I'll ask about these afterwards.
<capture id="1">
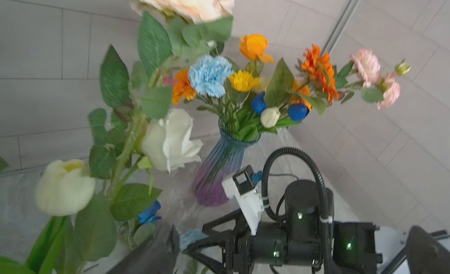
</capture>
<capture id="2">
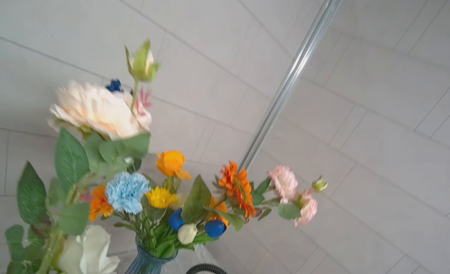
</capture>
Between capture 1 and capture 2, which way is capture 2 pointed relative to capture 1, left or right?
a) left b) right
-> b
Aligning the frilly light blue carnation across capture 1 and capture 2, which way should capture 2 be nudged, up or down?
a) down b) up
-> b
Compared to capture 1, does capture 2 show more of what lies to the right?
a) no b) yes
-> b
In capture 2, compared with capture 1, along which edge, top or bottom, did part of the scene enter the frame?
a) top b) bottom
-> a
